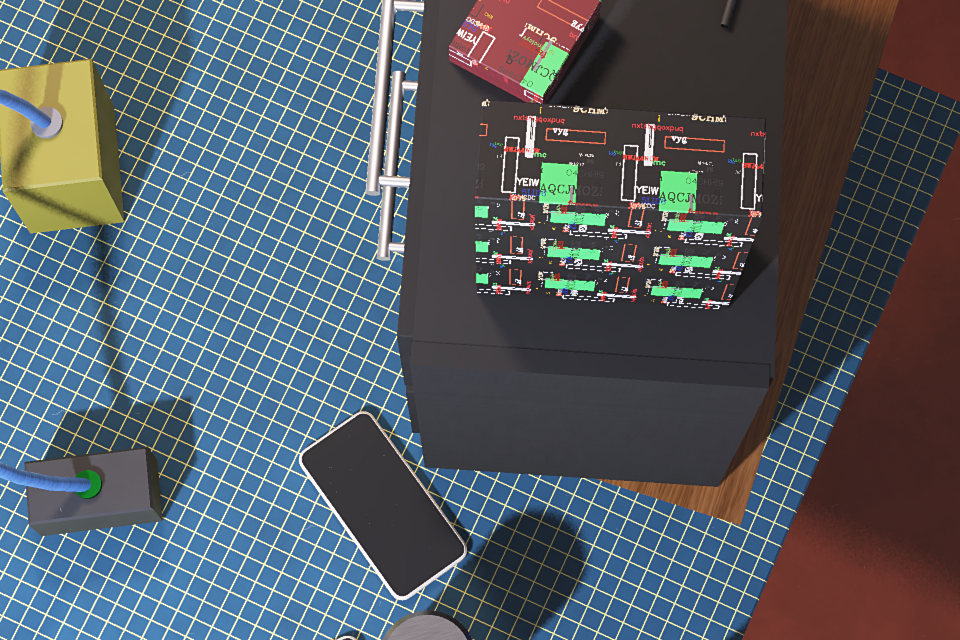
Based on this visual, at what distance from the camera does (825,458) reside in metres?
2.66

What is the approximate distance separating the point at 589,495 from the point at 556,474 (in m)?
0.03

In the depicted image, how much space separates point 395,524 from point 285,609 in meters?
0.11

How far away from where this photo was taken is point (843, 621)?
102.69 inches

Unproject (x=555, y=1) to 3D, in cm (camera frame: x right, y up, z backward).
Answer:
(5.2, 21.8, -150.3)

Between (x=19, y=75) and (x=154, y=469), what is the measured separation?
13.16 inches

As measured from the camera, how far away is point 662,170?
4.226ft

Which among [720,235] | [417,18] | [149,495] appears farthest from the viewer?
[417,18]

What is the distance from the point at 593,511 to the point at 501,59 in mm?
446

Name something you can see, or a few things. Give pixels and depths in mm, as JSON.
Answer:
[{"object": "box", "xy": [616, 203], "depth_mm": 1283}]

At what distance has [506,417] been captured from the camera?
159.4 cm

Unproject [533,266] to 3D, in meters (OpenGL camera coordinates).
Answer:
(0.034, 0.034, -1.408)

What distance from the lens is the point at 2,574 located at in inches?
69.63

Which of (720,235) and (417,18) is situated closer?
(720,235)

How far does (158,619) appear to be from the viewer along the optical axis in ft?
5.77

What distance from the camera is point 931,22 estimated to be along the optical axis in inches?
110.70

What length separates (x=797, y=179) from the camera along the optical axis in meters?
1.85

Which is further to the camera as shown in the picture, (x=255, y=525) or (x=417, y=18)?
(x=417, y=18)
